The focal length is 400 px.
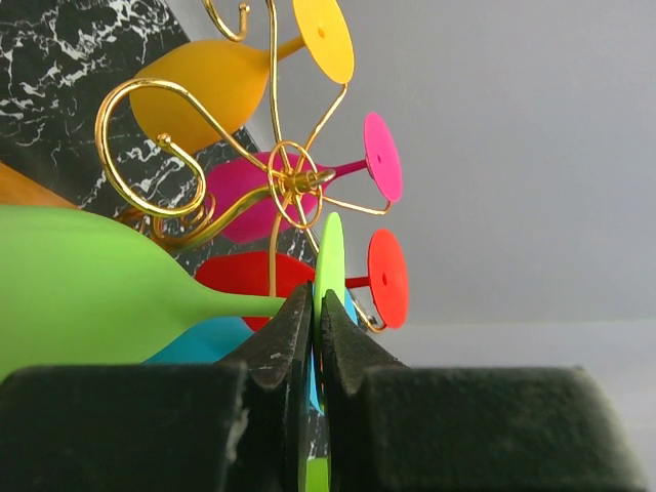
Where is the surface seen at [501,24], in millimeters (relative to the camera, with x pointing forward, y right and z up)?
(547, 250, 310)

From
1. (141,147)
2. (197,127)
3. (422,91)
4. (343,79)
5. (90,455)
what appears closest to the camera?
(90,455)

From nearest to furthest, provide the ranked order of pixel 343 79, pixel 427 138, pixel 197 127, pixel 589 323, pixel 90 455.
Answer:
1. pixel 90 455
2. pixel 343 79
3. pixel 197 127
4. pixel 427 138
5. pixel 589 323

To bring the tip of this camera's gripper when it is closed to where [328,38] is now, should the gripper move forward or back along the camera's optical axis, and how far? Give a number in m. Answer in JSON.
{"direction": "forward", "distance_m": 0.126}

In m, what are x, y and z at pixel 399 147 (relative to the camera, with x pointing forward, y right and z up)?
(0.722, 0.142, 0.183)

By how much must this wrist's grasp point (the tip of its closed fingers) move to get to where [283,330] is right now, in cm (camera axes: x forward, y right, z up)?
(-4.8, -0.8, -0.2)

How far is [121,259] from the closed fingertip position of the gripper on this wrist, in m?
0.07

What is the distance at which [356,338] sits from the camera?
0.10 m

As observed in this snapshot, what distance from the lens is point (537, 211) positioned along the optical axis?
0.73m

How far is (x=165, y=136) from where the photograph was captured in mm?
157

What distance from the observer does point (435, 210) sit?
79.9cm

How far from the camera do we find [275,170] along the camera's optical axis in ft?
0.78

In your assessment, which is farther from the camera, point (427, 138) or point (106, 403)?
point (427, 138)

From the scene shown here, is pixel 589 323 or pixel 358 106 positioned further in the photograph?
pixel 589 323

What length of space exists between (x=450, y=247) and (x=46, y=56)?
0.74 metres

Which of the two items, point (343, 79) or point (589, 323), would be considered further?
point (589, 323)

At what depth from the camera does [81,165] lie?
17.94 inches

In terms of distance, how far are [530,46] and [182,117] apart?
503 mm

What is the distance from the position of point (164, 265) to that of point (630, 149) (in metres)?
0.71

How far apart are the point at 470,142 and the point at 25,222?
66.7cm

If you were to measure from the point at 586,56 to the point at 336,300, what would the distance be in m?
0.61

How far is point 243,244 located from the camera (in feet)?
2.25

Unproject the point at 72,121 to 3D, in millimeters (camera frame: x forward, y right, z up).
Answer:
(453, -283, 145)

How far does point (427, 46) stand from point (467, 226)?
1.172ft

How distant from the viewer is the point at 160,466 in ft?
0.10

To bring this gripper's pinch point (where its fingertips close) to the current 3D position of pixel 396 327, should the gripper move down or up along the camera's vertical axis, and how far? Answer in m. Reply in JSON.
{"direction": "down", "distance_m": 0.038}

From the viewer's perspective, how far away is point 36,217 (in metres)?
0.15
